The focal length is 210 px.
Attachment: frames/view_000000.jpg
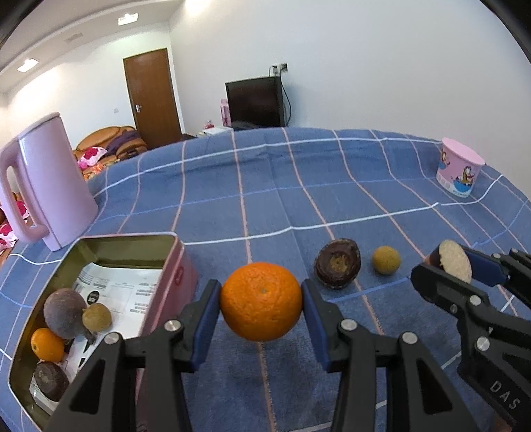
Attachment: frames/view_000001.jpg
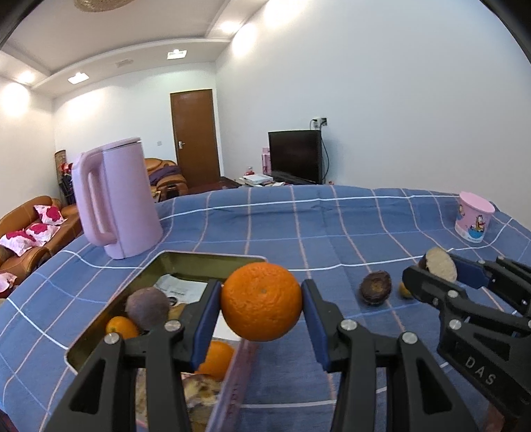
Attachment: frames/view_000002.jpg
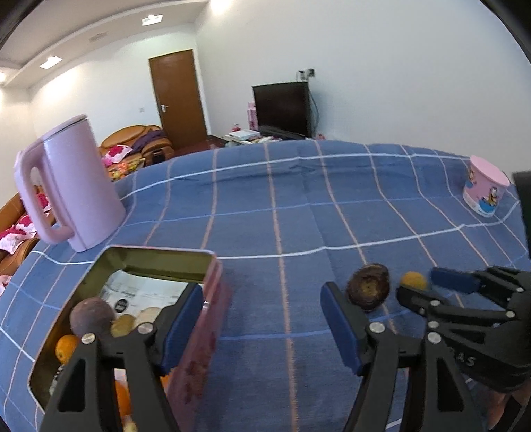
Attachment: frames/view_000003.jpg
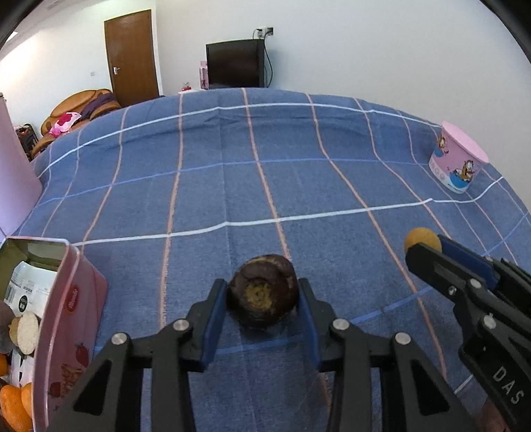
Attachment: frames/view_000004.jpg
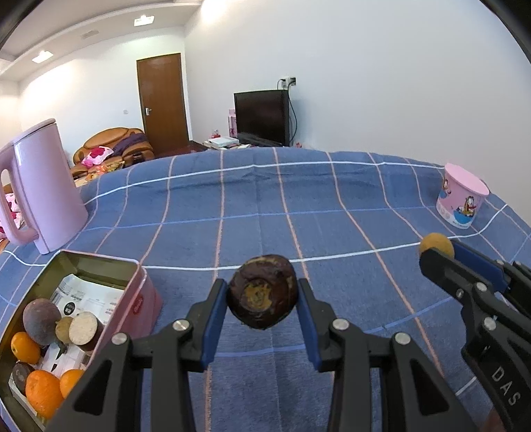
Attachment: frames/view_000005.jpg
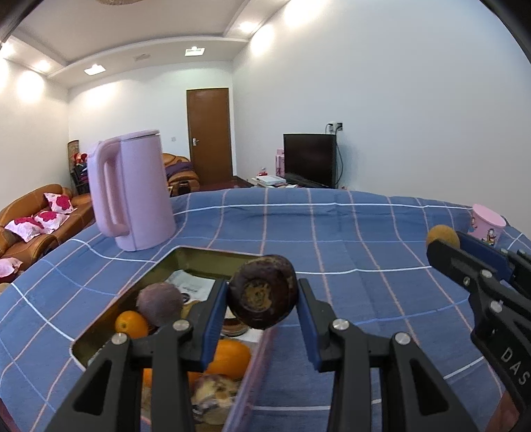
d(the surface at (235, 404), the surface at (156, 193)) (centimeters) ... 36
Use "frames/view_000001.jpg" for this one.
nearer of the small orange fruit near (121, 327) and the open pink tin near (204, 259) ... small orange fruit
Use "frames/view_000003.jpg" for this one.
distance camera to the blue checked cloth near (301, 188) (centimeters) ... 20
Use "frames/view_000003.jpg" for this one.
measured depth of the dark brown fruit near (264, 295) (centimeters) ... 10
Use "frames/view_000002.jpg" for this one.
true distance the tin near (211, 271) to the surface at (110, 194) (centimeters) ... 29
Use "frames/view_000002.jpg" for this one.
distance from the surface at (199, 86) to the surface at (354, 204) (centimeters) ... 436
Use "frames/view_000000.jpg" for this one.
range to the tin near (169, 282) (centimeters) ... 13
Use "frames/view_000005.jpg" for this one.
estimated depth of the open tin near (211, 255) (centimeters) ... 25
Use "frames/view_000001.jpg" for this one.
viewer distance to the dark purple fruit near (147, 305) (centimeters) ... 17
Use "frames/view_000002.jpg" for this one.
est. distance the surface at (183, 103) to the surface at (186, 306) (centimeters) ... 437
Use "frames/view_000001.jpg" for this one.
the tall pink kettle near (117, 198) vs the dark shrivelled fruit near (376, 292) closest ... dark shrivelled fruit
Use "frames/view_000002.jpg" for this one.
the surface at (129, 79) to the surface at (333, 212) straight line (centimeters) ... 432
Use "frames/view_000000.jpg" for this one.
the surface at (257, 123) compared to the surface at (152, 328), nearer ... surface at (152, 328)
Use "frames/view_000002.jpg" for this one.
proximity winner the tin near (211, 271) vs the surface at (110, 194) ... tin near (211, 271)
